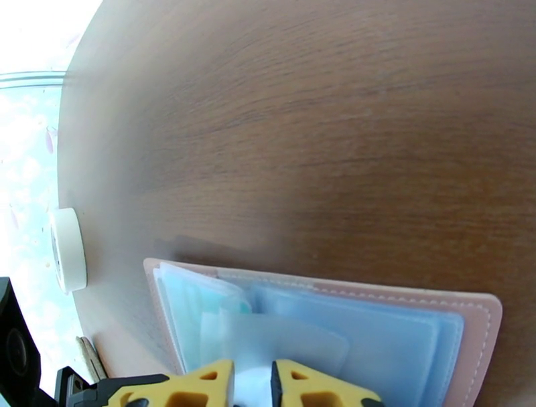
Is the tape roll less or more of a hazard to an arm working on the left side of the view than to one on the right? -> more
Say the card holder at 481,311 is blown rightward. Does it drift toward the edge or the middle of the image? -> the edge
